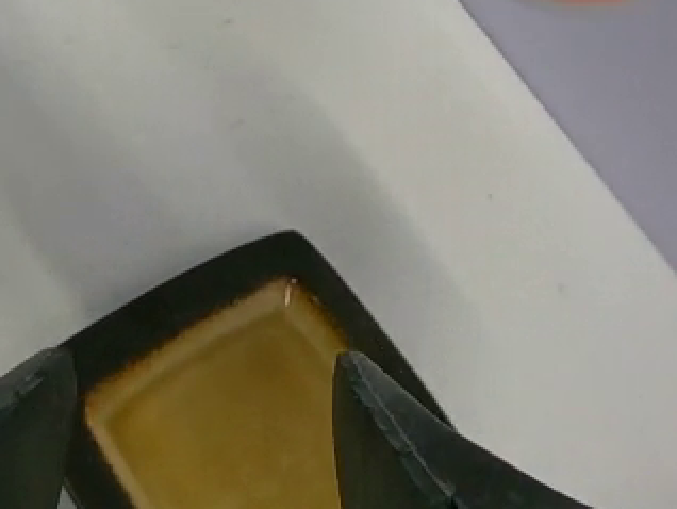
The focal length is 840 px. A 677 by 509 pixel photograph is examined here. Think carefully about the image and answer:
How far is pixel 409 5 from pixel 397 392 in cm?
61.5

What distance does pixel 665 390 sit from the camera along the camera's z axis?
2.044 ft

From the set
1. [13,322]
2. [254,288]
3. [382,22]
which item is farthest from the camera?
[382,22]

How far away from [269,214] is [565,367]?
9.04 inches

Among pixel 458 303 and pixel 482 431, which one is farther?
pixel 458 303

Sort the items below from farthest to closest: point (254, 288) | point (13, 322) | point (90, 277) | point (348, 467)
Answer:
point (254, 288)
point (90, 277)
point (13, 322)
point (348, 467)

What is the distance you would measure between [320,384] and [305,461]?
0.043 m

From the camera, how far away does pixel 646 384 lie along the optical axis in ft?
2.015

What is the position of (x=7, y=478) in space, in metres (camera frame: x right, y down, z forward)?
(-0.044, 0.030, 0.106)

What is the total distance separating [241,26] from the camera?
558 millimetres

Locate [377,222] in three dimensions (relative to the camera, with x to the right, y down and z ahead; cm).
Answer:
(2.4, -2.0, 53.9)

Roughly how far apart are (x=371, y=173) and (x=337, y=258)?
83 millimetres

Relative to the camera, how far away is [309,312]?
44.7 cm

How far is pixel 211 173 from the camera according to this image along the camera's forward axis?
18.84 inches

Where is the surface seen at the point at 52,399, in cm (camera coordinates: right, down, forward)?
(-4.6, 2.3, 13.1)

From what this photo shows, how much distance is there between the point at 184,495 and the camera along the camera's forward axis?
0.365 m

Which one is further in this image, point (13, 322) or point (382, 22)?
point (382, 22)

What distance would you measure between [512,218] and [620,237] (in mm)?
120

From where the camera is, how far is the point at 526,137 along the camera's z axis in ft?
2.268

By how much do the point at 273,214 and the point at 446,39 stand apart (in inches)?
11.20

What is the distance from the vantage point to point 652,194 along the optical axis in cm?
70.9

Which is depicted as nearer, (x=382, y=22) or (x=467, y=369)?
(x=467, y=369)

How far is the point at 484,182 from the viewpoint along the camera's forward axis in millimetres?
627
